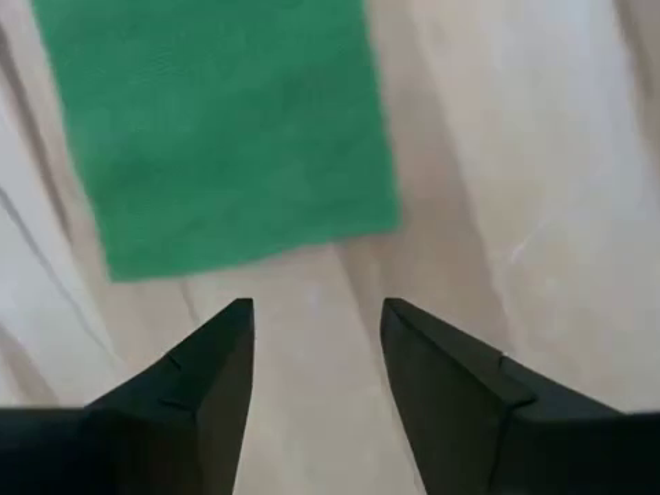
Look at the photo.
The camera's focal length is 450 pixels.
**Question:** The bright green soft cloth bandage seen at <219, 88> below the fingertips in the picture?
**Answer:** No.

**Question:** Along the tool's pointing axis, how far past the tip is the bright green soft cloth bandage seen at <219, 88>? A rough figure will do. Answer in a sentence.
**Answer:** Along the gripper's pointing direction, the bright green soft cloth bandage seen at <219, 88> lies ahead of the fingertips by 2 in.

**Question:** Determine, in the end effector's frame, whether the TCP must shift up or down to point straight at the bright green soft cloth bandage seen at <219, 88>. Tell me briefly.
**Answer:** The gripper should go up.

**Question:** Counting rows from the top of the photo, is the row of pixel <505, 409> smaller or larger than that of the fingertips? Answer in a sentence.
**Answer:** The row number is larger for pixel <505, 409>.

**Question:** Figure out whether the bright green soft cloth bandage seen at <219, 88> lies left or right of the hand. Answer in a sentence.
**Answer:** With respect to the fingers, the bright green soft cloth bandage seen at <219, 88> is located on the left.

